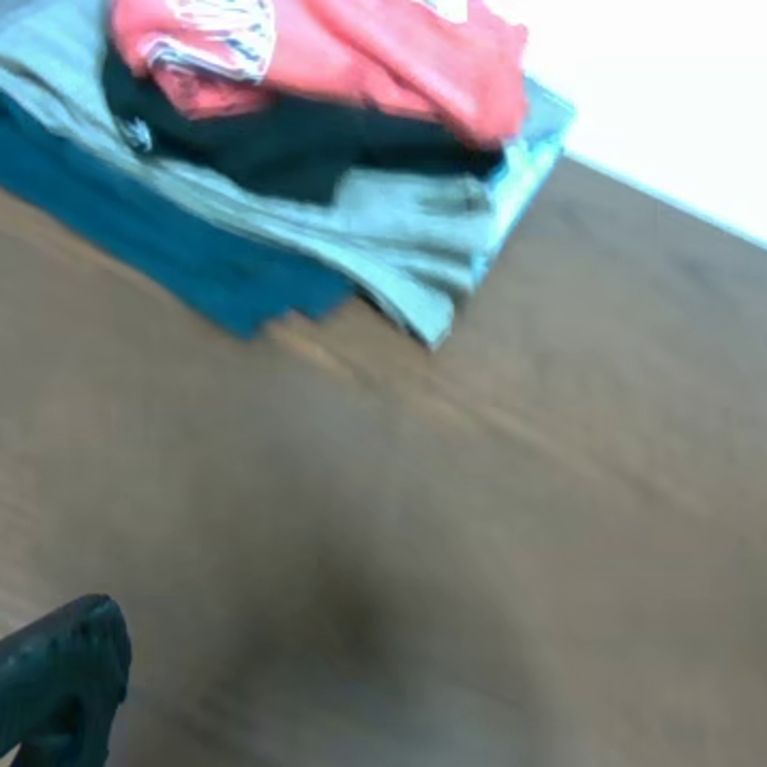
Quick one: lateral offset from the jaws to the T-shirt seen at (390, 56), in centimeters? Left 3.5 centimeters.
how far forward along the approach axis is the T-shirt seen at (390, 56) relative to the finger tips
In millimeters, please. 313 millimeters.
